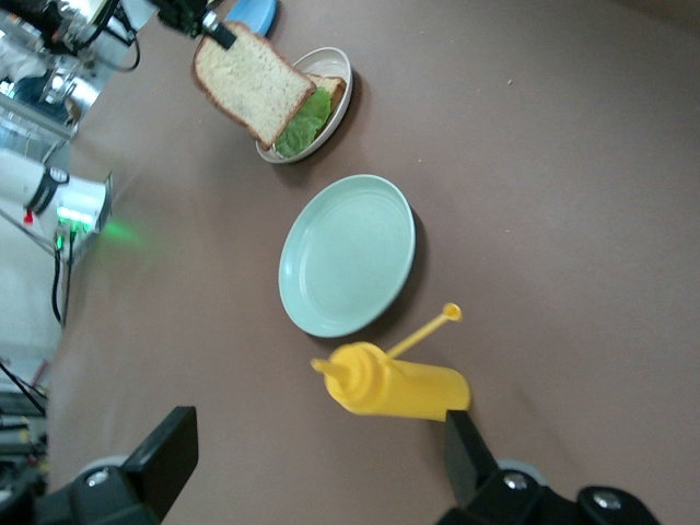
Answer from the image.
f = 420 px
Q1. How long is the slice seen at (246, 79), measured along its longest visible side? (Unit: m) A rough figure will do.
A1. 0.17

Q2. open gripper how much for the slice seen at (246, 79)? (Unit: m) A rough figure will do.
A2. 0.12

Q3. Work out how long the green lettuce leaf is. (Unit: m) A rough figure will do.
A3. 0.11

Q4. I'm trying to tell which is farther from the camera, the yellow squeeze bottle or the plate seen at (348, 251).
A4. plate

